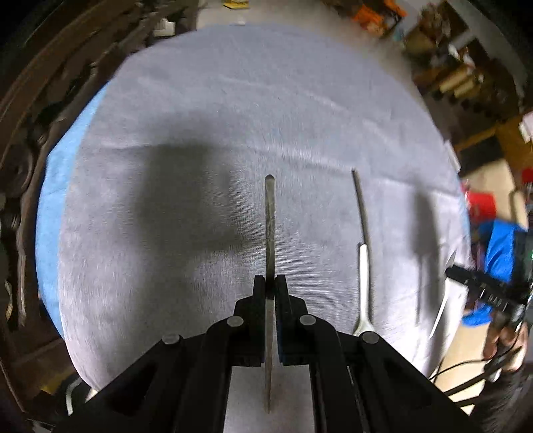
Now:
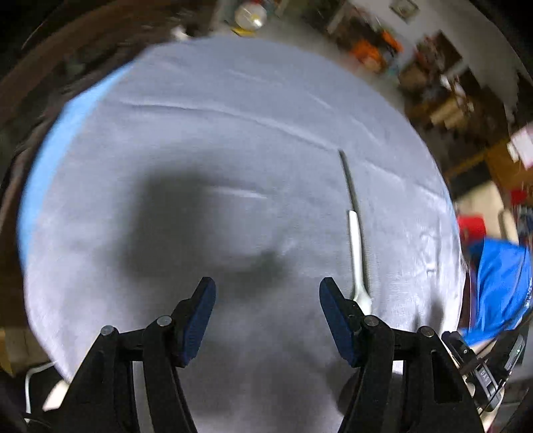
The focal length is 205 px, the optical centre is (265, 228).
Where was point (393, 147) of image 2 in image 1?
[407, 148]
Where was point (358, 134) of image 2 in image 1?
[372, 140]
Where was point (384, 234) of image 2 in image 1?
[393, 258]
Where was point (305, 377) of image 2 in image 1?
hidden
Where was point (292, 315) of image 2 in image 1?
hidden
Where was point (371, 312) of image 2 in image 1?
hidden
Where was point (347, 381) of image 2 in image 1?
hidden
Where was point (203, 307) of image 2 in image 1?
on the gripper
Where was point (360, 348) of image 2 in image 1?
on the gripper
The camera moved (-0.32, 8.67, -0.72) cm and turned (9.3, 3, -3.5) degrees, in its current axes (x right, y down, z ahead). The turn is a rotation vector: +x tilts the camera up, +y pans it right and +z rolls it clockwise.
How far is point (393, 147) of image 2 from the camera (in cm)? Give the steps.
Same point in image 1: (407, 148)
Lens distortion: too large to triangulate
Depth ≈ 35.8 cm
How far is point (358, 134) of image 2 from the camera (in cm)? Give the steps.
Same point in image 1: (372, 140)
Lens distortion: too large to triangulate
Depth ≈ 31.8 cm
